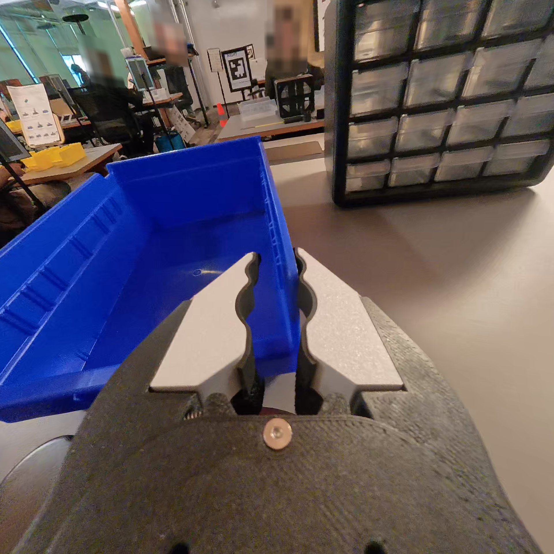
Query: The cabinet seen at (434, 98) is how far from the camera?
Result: 25.5 cm
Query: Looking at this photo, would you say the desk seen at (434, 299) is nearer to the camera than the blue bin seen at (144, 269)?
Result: yes
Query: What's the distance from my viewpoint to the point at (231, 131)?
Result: 170.3 cm
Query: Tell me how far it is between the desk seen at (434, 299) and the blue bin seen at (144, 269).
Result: 32.9 cm
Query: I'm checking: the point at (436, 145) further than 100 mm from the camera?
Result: yes
